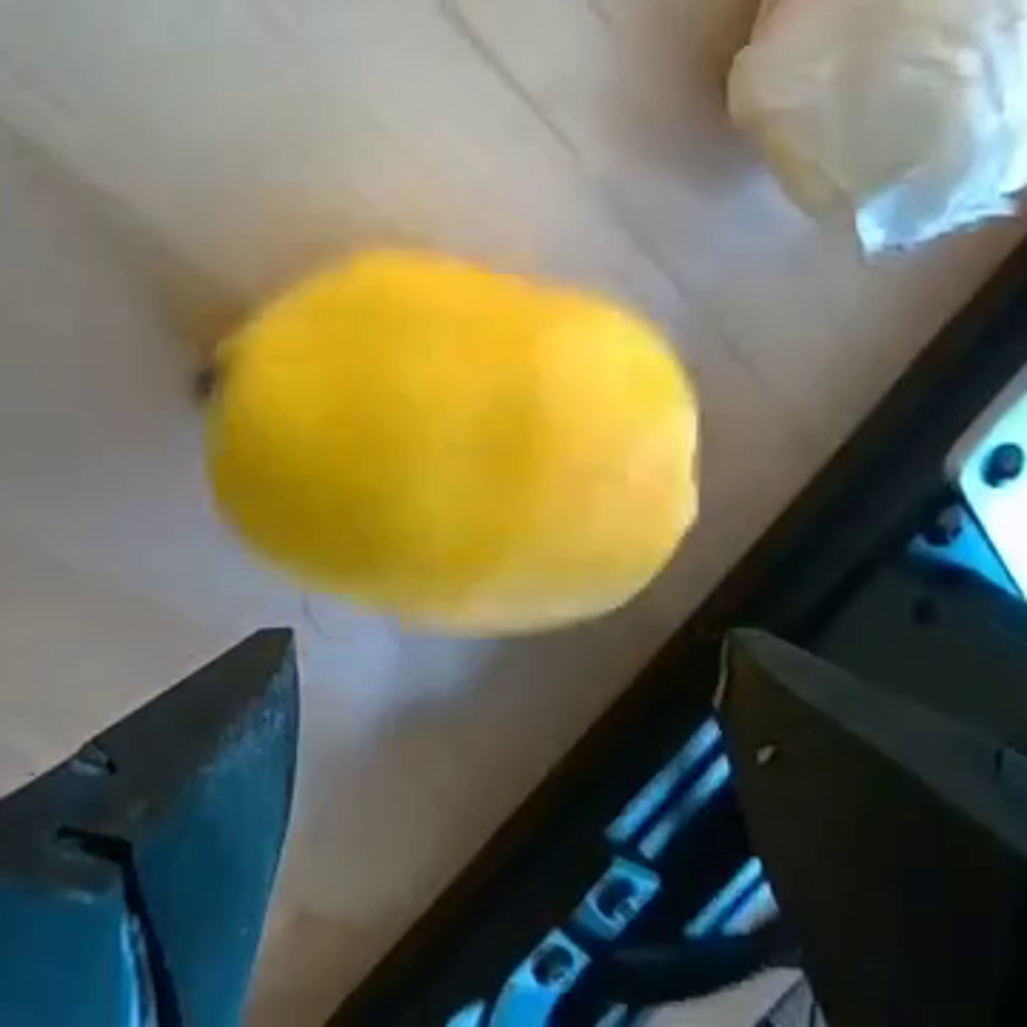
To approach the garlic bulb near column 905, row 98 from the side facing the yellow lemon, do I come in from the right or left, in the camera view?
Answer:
left
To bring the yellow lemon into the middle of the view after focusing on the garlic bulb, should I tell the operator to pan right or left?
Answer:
left
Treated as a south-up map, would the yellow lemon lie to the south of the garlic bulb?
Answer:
no
